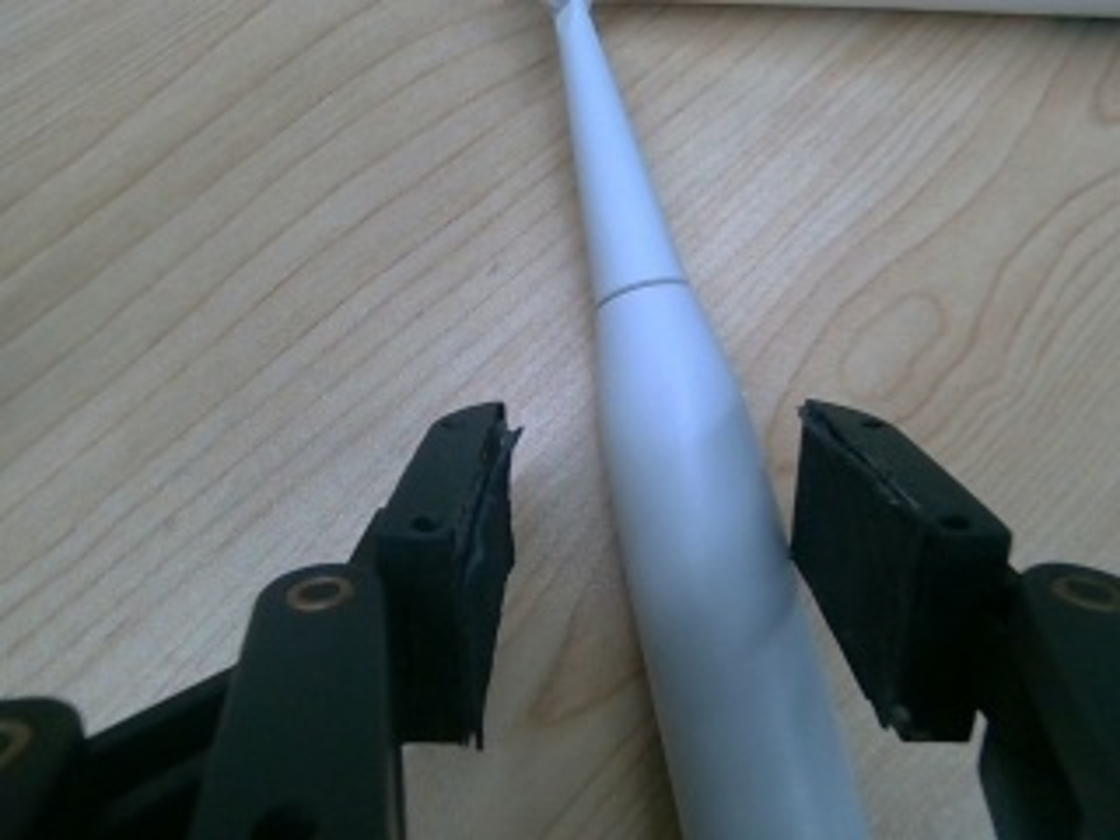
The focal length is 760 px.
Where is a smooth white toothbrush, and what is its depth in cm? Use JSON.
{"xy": [750, 740], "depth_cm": 8.4}
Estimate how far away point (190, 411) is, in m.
0.129
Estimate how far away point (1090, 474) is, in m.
0.130
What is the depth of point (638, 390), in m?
0.098
